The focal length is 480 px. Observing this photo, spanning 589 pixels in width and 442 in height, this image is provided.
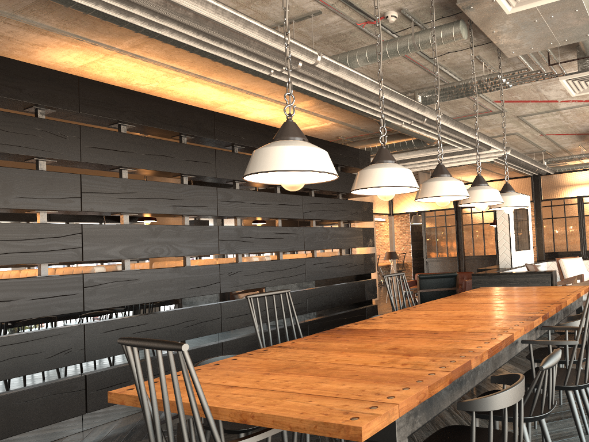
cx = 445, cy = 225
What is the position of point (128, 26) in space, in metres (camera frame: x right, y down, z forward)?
(-2.06, -1.29, 3.10)

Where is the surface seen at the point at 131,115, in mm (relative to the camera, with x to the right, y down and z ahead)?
(-2695, -939, 4091)

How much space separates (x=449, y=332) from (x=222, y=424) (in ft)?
3.82

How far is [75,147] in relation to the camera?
3.69 meters

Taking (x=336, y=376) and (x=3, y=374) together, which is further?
(x=3, y=374)

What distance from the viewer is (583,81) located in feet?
14.8

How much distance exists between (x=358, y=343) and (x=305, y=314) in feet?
12.2

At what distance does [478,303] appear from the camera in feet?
12.4

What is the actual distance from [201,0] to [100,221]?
27.4ft

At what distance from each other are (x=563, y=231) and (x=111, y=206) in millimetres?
9485

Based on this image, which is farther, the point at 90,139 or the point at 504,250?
the point at 504,250

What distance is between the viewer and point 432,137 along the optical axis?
6.77m

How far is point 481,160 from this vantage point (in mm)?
8609

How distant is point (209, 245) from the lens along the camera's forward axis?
4689mm

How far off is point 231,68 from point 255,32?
1.80 meters

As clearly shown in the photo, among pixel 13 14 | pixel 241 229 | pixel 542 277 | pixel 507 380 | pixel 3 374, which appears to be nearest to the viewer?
pixel 507 380

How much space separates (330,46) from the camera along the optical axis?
4297mm

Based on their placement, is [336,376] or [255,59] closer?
[336,376]

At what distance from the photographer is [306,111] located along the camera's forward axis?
20.4 feet

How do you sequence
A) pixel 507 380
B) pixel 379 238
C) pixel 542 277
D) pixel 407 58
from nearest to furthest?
pixel 507 380 < pixel 407 58 < pixel 542 277 < pixel 379 238

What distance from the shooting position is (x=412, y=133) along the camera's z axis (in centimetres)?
636

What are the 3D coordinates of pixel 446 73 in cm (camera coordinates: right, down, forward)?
(0, -164, 516)

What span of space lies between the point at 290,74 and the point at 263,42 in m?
0.65
